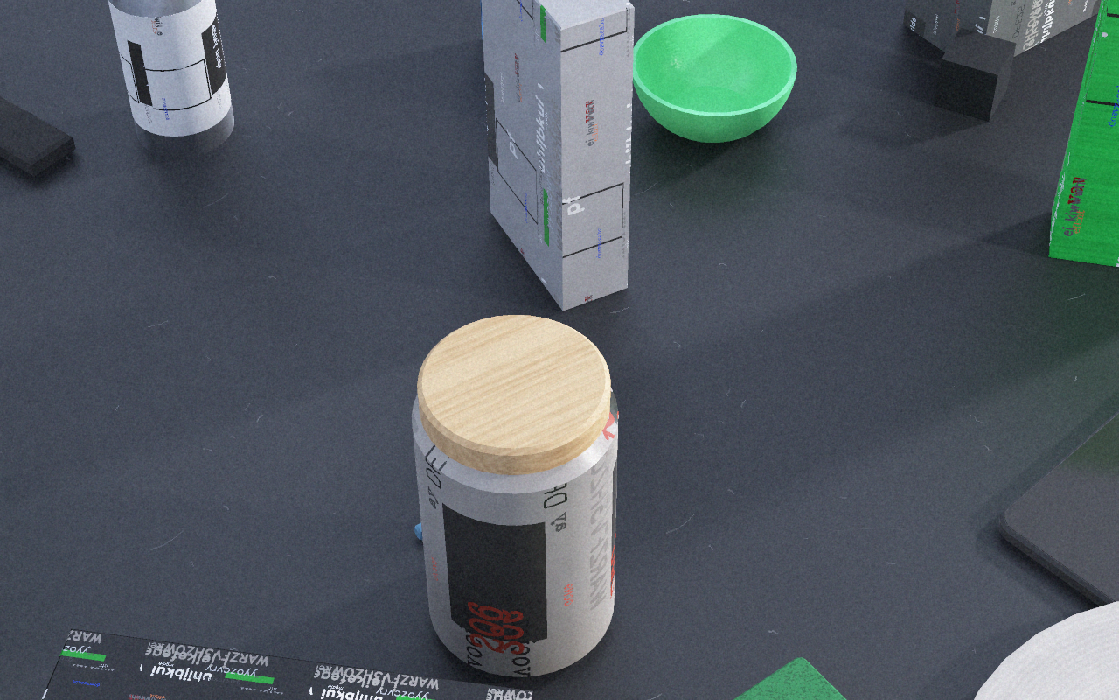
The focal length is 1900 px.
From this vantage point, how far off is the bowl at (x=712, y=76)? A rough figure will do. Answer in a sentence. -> The camera is separated from the bowl at (x=712, y=76) by 1090 millimeters.
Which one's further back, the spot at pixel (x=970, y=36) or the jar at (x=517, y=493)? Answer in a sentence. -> Between the spot at pixel (x=970, y=36) and the jar at (x=517, y=493), the object deeper in the scene is the spot at pixel (x=970, y=36).
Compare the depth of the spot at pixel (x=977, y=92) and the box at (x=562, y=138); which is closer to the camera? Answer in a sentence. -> In this photo, of the spot at pixel (x=977, y=92) and the box at (x=562, y=138), the one closer to the camera is the box at (x=562, y=138).
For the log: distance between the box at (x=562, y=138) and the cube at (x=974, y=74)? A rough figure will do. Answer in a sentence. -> The vector from the box at (x=562, y=138) to the cube at (x=974, y=74) has a length of 289 millimeters.
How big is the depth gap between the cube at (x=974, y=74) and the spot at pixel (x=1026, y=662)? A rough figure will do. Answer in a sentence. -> The cube at (x=974, y=74) sits deeper in the scene than the spot at pixel (x=1026, y=662), by 257 millimeters.
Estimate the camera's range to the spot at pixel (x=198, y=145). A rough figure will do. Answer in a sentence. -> In this image, the depth of the spot at pixel (x=198, y=145) is roughly 1053 millimeters.
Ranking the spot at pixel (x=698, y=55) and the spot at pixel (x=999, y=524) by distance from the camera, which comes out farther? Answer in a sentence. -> Of the spot at pixel (x=698, y=55) and the spot at pixel (x=999, y=524), the one sitting further away is the spot at pixel (x=698, y=55).
